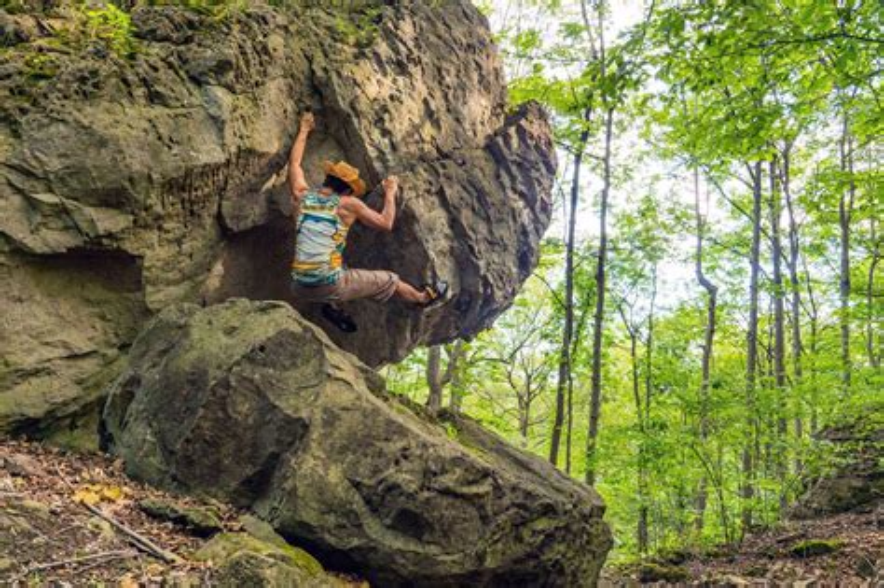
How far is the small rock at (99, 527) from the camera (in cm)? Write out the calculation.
Edge pixels: (90, 518), (112, 537)
Real span ≈ 20.9 cm
Span in the image = √((112 − 90)² + (537 − 518)²) = 29 px
Focal length ≈ 600 px
Distance from the camera = focal length × real span / span in the image = 600 × 20.9 / 29 = 432.4 cm
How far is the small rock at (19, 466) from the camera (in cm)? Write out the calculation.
Edge pixels: (0, 463), (43, 471)
Real span ≈ 36.0 cm
Span in the image = √((43 − 0)² + (471 − 463)²) = 44 px
Distance from the camera = focal length × real span / span in the image = 600 × 36.0 / 44 = 490.9 cm
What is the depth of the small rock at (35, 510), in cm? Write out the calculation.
Edge pixels: (14, 504), (48, 508)
Real span ≈ 24.1 cm
Span in the image = √((48 − 14)² + (508 − 504)²) = 34 px
Distance from the camera = focal length × real span / span in the image = 600 × 24.1 / 34 = 425.3 cm
